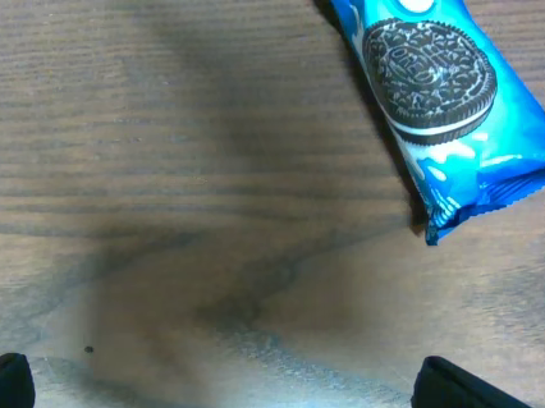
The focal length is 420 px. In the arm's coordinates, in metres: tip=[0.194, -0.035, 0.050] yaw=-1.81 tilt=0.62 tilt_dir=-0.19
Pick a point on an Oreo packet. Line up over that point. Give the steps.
Oreo packet: pixel (488, 151)
Spot straight below the gripper: (223, 347)
Gap right in the picture ≈ 0.082 m
Gap up in the picture ≈ 0.064 m
Picture right, in the arm's axes = (cos(yaw), sin(yaw)) = (cos(-1.81), sin(-1.81)) = (-0.237, -0.972)
Picture up, in the arm's axes = (-sin(yaw), cos(yaw)) = (0.972, -0.237)
Move = gap right × picture right + gap up × picture up = 0.082 × (-0.237, -0.972) + 0.064 × (0.972, -0.237) = (0.043, -0.095) m
Goal = tip + move = (0.194, -0.035) + (0.043, -0.095) = (0.237, -0.130) m
Distance to move = √(0.043² + (-0.095)²) = 0.104 m
Lined up before moving (within 0.02 m)? 0.104 ≥ 0.02, so no
